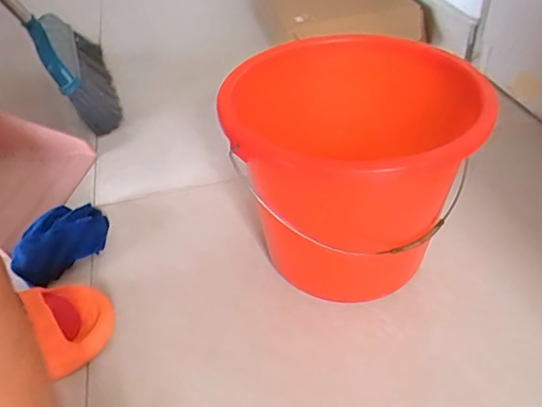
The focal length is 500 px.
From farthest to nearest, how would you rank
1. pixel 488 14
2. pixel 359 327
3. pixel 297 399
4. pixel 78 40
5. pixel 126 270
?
pixel 78 40 > pixel 488 14 > pixel 126 270 > pixel 359 327 > pixel 297 399

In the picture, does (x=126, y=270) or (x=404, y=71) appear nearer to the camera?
(x=404, y=71)

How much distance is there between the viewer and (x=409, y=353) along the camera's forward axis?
503mm

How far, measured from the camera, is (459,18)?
880mm

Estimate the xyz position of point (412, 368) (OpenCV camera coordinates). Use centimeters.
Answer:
(13.8, 16.0, 49.0)

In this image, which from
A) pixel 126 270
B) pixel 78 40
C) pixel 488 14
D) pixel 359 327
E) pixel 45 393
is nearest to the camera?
pixel 45 393

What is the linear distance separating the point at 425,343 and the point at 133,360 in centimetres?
29.5

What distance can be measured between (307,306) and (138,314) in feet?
0.613

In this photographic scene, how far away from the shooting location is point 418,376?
48.4cm

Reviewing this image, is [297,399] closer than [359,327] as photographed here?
Yes

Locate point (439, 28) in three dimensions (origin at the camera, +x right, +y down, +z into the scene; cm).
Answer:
(31.0, -32.3, 93.0)

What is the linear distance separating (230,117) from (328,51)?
0.560 ft

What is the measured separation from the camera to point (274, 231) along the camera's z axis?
0.594 meters

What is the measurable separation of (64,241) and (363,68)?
405 mm

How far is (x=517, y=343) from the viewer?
0.511 meters

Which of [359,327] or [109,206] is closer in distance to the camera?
[359,327]

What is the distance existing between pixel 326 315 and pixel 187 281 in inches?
6.68

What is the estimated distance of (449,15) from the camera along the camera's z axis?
0.899 meters

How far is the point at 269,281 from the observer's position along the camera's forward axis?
58.6 cm

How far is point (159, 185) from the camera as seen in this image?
736mm

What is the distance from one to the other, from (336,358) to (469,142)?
24.9 centimetres

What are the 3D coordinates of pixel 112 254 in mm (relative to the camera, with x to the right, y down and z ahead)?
(-197, 63, 625)

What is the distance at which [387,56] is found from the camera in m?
0.543
